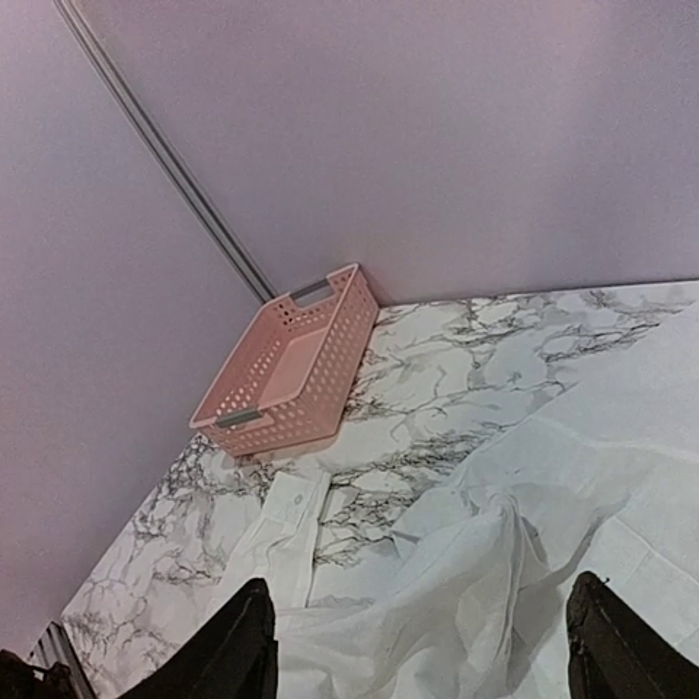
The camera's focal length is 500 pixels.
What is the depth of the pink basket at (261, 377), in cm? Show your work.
Physical size ~ 31.4 cm
Edge pixels: (246, 453), (359, 270)
Size in the image = sqrt((359 - 246)**2 + (453 - 270)**2) = 215 px
Depth = focal length * physical size / size in the image = 500 * 31.4 / 215 = 73.0 cm
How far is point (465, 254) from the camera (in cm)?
63.4
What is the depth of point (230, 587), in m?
0.470
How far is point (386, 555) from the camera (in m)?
0.420
